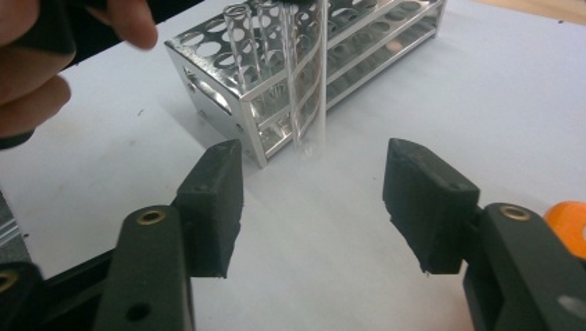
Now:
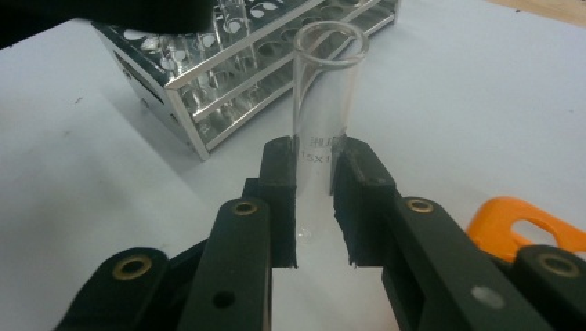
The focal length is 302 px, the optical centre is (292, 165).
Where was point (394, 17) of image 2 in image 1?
[435, 31]
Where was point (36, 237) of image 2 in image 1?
[114, 237]
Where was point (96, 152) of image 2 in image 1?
[160, 159]
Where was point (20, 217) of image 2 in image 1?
[98, 218]
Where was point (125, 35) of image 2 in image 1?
[198, 51]
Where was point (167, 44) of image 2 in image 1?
[240, 60]
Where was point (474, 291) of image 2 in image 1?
on the gripper
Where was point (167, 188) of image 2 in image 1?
hidden
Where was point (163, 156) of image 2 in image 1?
hidden
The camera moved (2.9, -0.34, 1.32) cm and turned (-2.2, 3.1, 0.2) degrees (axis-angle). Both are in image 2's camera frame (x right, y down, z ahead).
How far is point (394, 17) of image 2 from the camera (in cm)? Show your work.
Same point in image 1: (435, 31)
Lens distortion: small
Without the rotation = (435, 31) rotated by (2.2, -3.1, -0.2) degrees = (417, 20)
Disparity in x = 417 - 394 = 23 px
Pixels from centre = 417 - 292 = 125 px
Depth = (focal length * move right - pixels from centre * move ahead) / disparity = (302 * 2.9 - 125 * 1.32) / 23 = (875.8 - 165) / 23 = 710.8 / 23 = 30.9 cm
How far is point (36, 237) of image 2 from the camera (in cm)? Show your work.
Same point in image 1: (114, 237)
Lens distortion: small
Without the rotation = (114, 237) rotated by (2.2, -3.1, -0.2) degrees = (93, 228)
Disparity in x = 93 - 36 = 57 px
Pixels from centre = 93 - 292 = -199 px
Depth = (focal length * move right - pixels from centre * move ahead) / disparity = (302 * 2.9 - (-199) * 1.32) / 57 = (875.8 - (-262.68)) / 57 = 1138.48 / 57 = 20.0 cm
